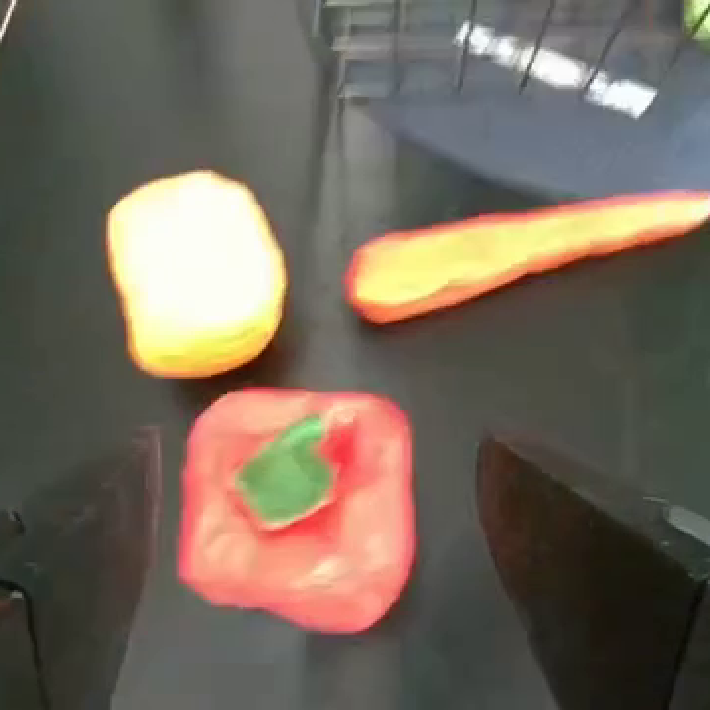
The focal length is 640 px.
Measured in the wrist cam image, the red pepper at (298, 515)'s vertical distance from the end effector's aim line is 4.8 cm down.
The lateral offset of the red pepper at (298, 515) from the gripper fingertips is 0.2 cm left.
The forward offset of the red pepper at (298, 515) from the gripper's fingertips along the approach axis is 5.1 cm.
